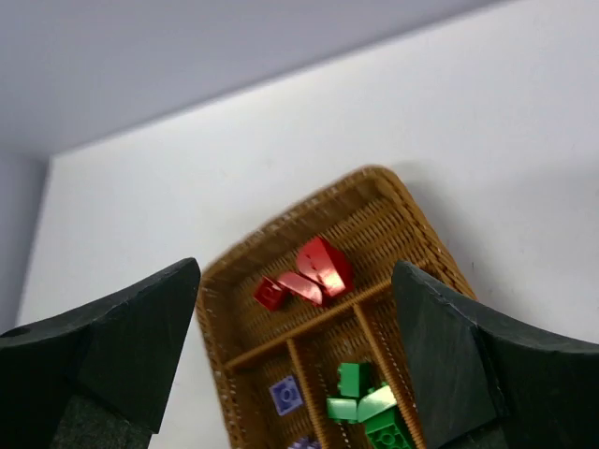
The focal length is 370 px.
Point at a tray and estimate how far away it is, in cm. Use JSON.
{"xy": [367, 214], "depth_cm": 44.3}
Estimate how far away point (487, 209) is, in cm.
39.7
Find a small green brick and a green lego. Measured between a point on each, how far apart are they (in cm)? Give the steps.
Small green brick: pixel (342, 409), depth ≈ 36.5 cm
Green lego: pixel (354, 374), depth ≈ 37.1 cm
Offset in the image plane ≈ 3.5 cm
Depth offset = 37.1 - 36.5 = 0.6 cm
Straight-line distance = √(offset in the image plane² + depth offset²) = √(3.5² + 0.6²) = 3.6 cm
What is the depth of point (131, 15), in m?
0.476
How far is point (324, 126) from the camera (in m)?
0.519
